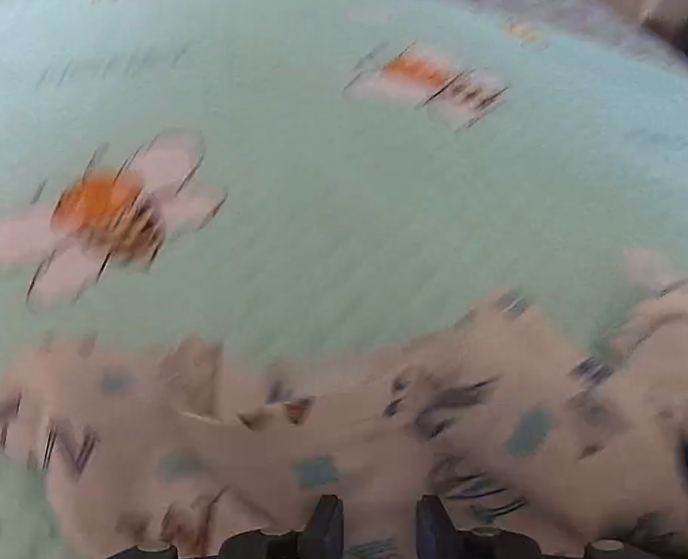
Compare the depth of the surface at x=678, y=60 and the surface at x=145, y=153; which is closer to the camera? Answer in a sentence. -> In the depth comparison of the surface at x=678, y=60 and the surface at x=145, y=153, the closer one is the surface at x=145, y=153.
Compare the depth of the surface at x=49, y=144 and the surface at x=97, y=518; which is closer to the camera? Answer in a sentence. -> In the depth comparison of the surface at x=49, y=144 and the surface at x=97, y=518, the closer one is the surface at x=97, y=518.
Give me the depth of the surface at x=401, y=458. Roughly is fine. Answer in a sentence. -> The surface at x=401, y=458 lies at roughly 138 millimetres from the camera.
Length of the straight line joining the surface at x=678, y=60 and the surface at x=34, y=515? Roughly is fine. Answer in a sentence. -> From the surface at x=678, y=60 to the surface at x=34, y=515 it is 1436 millimetres.
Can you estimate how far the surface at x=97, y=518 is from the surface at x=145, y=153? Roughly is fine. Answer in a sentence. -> The distance separating the surface at x=145, y=153 and the surface at x=97, y=518 is roughly 239 millimetres.
